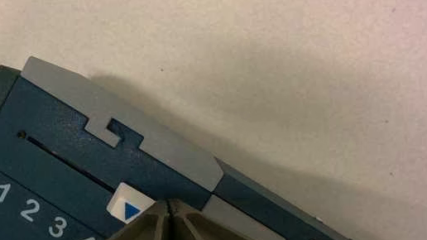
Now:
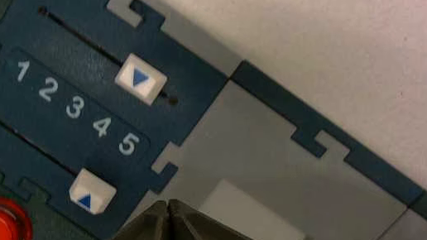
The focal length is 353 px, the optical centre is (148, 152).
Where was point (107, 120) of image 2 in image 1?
[91, 239]
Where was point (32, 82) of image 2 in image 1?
[13, 203]
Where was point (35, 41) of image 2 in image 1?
[16, 164]
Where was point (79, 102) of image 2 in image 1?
[62, 222]
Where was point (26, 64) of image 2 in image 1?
[7, 186]
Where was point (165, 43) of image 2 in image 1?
[144, 160]
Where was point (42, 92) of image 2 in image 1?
[24, 213]
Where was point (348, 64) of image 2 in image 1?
[334, 147]
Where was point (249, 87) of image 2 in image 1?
[232, 200]
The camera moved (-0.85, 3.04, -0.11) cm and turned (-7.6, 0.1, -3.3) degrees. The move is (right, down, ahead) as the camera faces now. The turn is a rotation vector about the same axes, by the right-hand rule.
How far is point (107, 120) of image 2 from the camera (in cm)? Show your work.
In image 1: (91, 239)
Lens distortion: small
Corrected for the turn = (91, 239) rotated by (7.6, -0.1, 3.3) degrees = (88, 187)
Parallax in y = 187 - 120 = 67 px
Pixels from centre = 187 - 152 = 35 px
Depth = (focal length * move down - pixels from centre * move ahead) / parallax = (353 * 3.04 - 35 * (-0.11)) / 67 = (1073.12 - (-3.85)) / 67 = 1076.97 / 67 = 16.1 cm
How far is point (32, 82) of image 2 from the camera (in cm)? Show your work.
In image 1: (13, 203)
Lens distortion: small
Corrected for the turn = (13, 203) rotated by (7.6, -0.1, 3.3) degrees = (12, 148)
Parallax in y = 148 - 82 = 66 px
Pixels from centre = 148 - 152 = -4 px
Depth = (focal length * move down - pixels from centre * move ahead) / parallax = (353 * 3.04 - (-4) * (-0.11)) / 66 = (1073.12 - 0.44) / 66 = 1072.68 / 66 = 16.3 cm
